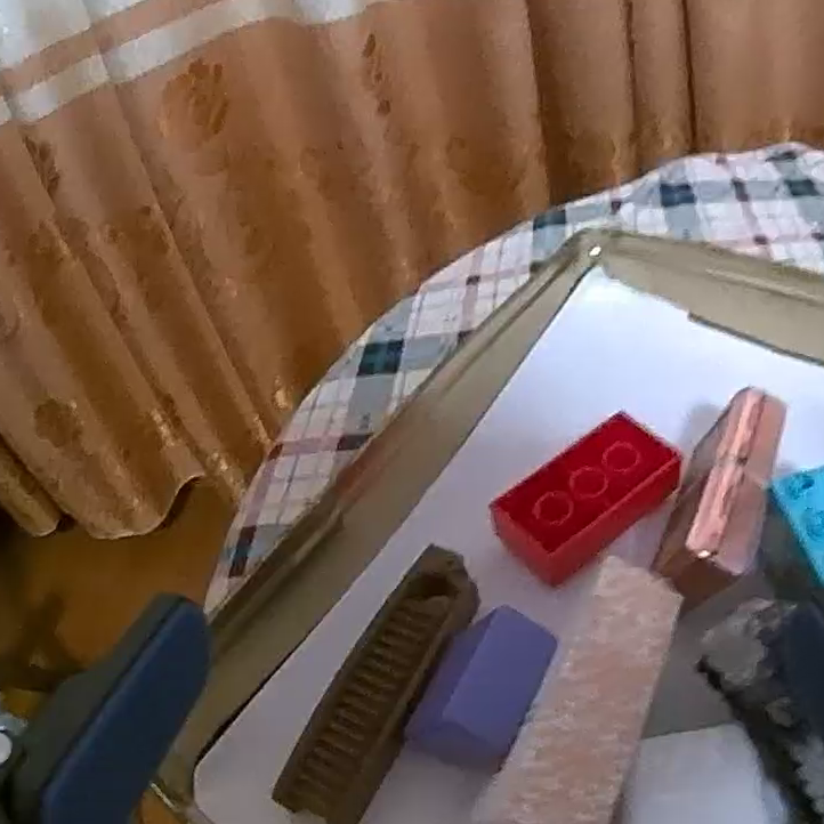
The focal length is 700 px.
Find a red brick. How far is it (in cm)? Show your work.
Pixel: (587, 495)
Edges: (558, 453), (619, 537)
Apparent size = sqrt((619 - 558)^2 + (537 - 453)^2) = 104 px
True size: about 3.7 cm
Depth = focal length * true size / apparent size = 700 * 3.7 / 104 = 24.9 cm
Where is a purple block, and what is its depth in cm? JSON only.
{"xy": [484, 686], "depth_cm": 16.7}
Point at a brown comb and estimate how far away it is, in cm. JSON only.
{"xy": [379, 701], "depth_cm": 18.6}
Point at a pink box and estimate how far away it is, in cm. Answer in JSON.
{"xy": [581, 746], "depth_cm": 14.9}
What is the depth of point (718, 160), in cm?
43.4
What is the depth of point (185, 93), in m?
0.560
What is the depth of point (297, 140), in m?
0.672
